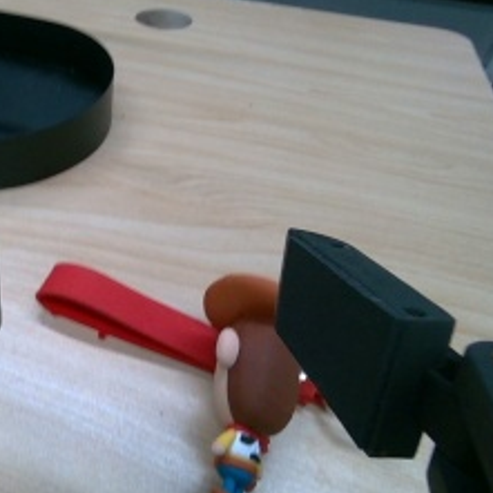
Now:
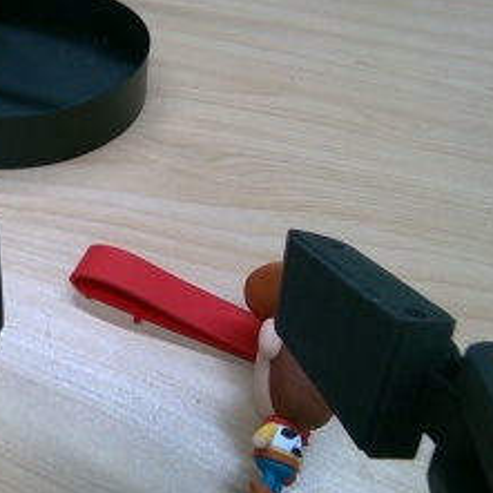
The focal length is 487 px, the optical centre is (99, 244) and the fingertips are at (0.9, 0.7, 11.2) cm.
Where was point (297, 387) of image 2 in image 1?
[255, 394]
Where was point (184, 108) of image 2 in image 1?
[148, 133]
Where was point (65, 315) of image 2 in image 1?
[31, 333]
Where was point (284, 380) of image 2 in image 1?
[241, 388]
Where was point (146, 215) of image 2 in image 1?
[111, 234]
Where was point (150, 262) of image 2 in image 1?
[115, 279]
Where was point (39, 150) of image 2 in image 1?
[6, 173]
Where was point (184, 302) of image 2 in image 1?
[147, 316]
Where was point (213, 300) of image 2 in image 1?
[175, 314]
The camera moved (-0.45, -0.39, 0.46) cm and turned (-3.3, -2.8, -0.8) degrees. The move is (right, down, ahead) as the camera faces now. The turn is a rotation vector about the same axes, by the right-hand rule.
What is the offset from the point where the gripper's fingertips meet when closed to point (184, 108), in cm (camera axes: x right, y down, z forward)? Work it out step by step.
Match in image 1: (148, 133)
Lens distortion: small
With the camera's turn undone = (148, 133) rotated by (3.3, 2.8, 0.8) degrees = (175, 103)
Shift in x = 175 - 184 = -9 px, too small to triangulate
Depth ≈ 27.4 cm
Right of the camera = (x - centre x) * depth / focal length = (184 - 99) * 27.4 / 487 = 4.8 cm
Down from the camera = (y - centre y) * depth / focal length = (108 - 244) * 27.4 / 487 = -7.7 cm
From the fingertips = (right, down, depth) - fingertips = (4.8, -7.7, 27.4) - (0.9, 0.7, 11.2) = (3.9, -8.4, 16.2) cm
Between the fingers? no
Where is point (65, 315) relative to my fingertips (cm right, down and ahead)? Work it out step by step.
Match in image 1: (31, 333)
Lens distortion: small
With the camera's turn undone = (31, 333) rotated by (3.3, 2.8, 0.8) degrees = (55, 303)
Shift in y = 303 - 315 = -12 px
Pixels from centre = 303 - 244 = 59 px
Depth = (focal length * move down - pixels from centre * move ahead) / shift = (487 * (-0.39) - 59 * 0.46) / (-12) = (-189.93 - 27.14) / (-12) = -217.07 / (-12) = 18.1 cm
Right of the camera = (x - centre x) * depth / focal length = (65 - 99) * 18.1 / 487 = -1.3 cm
Down from the camera = (y - centre y) * depth / focal length = (315 - 244) * 18.1 / 487 = 2.6 cm
From the fingertips = (right, down, depth) - fingertips = (-1.3, 2.6, 18.1) - (0.9, 0.7, 11.2) = (-2.2, 1.9, 6.9) cm
Between the fingers? no
